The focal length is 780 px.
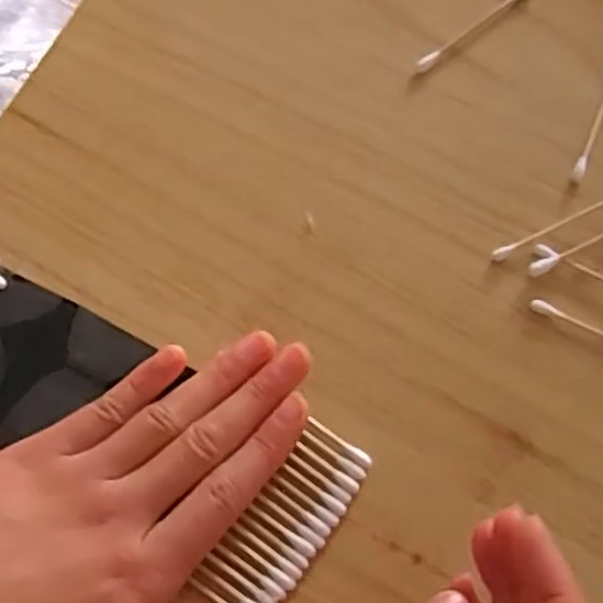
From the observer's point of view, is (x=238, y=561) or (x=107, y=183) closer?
(x=238, y=561)

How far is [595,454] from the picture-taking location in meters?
0.285

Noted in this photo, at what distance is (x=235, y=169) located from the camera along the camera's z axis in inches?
13.05

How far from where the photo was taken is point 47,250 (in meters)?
0.326

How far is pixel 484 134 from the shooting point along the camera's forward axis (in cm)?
33.1

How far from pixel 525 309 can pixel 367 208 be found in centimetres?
7.6

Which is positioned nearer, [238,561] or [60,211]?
[238,561]

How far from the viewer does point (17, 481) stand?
0.270 meters

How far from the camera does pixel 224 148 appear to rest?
0.334 metres

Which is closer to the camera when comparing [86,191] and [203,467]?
[203,467]

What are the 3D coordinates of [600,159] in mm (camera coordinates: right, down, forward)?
(126, -60, 323)

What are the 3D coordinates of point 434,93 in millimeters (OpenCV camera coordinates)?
(58, -89, 338)

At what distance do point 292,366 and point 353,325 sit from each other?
0.032 metres

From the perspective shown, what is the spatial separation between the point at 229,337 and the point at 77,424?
65 mm

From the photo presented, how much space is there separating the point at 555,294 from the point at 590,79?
10.1 cm

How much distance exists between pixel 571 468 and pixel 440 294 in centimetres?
8.4

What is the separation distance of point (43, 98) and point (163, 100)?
2.04 inches

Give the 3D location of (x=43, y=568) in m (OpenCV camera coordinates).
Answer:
(-0.082, 0.086, 0.253)

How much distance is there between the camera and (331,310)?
1.016ft

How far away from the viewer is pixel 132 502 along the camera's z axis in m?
0.269

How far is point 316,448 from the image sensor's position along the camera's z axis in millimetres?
291
